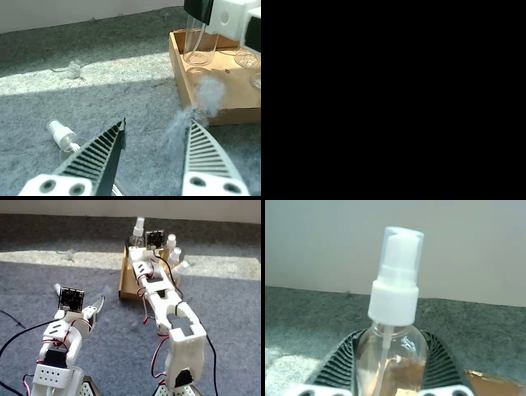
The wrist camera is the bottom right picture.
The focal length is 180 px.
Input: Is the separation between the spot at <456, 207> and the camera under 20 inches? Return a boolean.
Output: true
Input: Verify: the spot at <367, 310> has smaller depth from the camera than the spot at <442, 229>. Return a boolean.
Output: false
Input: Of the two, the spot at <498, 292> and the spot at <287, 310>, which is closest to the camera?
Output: spot at <498, 292>
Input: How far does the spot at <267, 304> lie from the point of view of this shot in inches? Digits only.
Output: 14.0
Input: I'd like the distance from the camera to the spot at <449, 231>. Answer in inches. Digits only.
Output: 9.5
